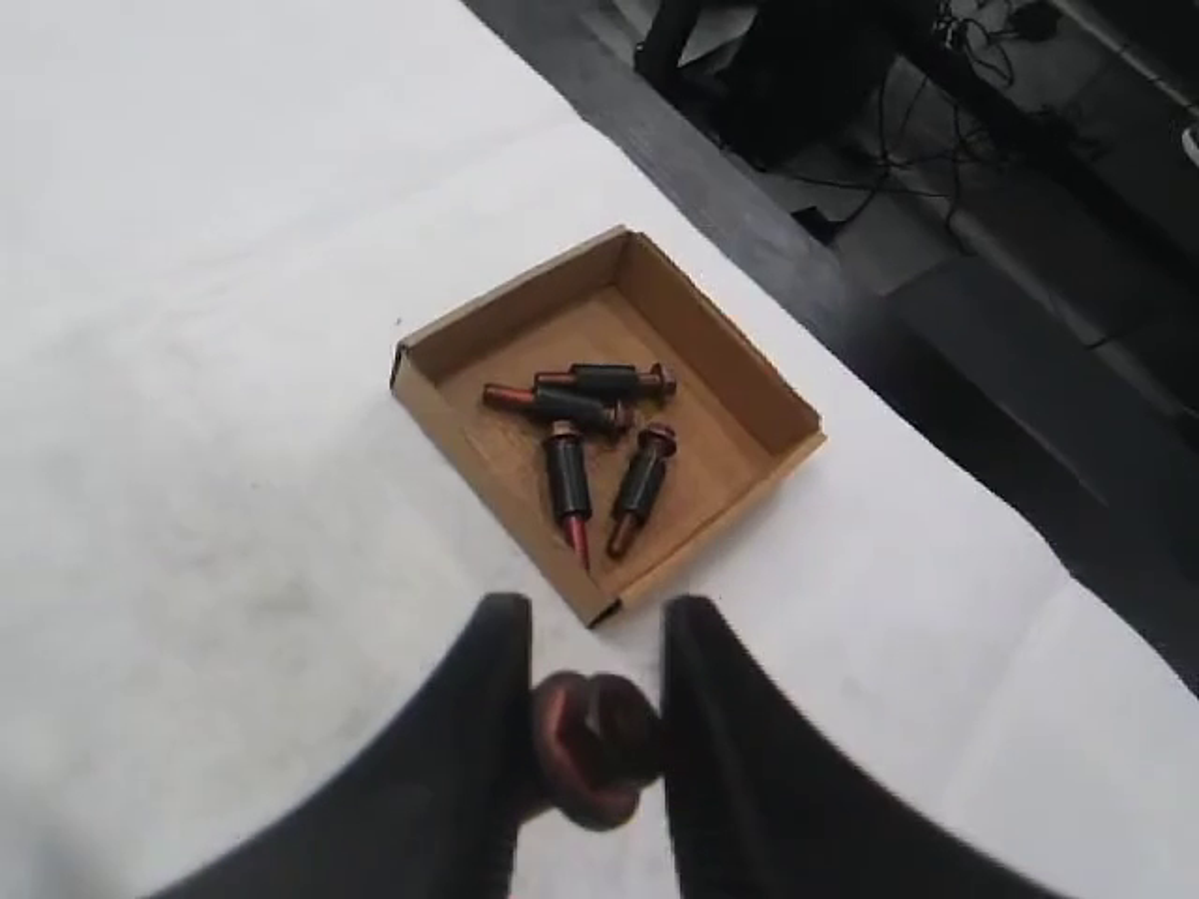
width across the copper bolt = 0.015 m
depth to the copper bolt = 0.103 m
